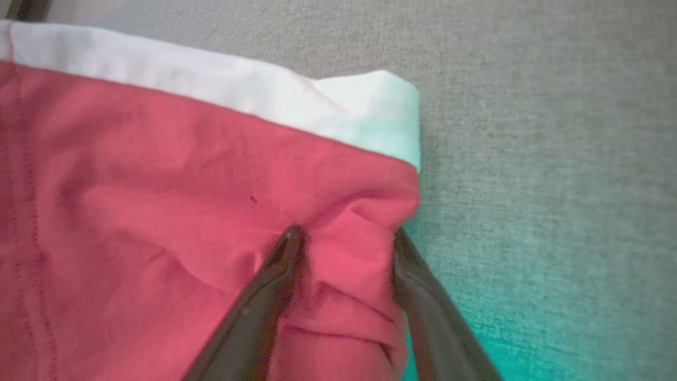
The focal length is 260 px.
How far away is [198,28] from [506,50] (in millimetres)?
190

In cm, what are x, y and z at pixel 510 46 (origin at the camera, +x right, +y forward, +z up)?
(6.0, 8.9, 5.8)

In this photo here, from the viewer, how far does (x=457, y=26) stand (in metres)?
0.100

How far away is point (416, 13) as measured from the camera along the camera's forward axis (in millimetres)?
109

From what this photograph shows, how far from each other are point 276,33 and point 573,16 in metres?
0.131

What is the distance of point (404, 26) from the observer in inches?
4.32

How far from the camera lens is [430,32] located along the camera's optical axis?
0.104 metres

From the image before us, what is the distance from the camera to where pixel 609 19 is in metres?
0.080

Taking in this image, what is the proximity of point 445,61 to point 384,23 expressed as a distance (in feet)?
0.119

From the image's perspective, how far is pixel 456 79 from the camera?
9.4 centimetres

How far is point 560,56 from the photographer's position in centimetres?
8.0

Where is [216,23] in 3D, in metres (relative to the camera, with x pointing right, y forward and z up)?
(-0.079, 0.166, 0.123)

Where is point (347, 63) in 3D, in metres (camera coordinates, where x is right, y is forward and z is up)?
(0.004, 0.120, 0.069)

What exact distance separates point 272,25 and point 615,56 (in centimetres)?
15.1

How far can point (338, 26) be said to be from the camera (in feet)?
0.407

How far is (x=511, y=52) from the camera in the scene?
0.288ft

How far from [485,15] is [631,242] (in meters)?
0.092
